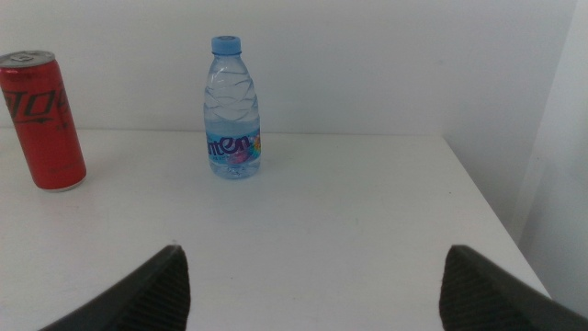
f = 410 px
* **sensor-to-can at pixel (42, 119) distance:** 445 mm
* **depth of the point at (179, 211):** 459 mm
* **closest between the point at (99, 99) and the point at (219, 160):** the point at (219, 160)
* **more remote of the point at (557, 101) and the point at (515, 193):** the point at (515, 193)
* **camera depth of the point at (304, 54):** 597 mm
* **depth to the point at (562, 191):** 590 mm
* **measured distance the point at (304, 54) to the can at pixel (42, 119):** 342 mm
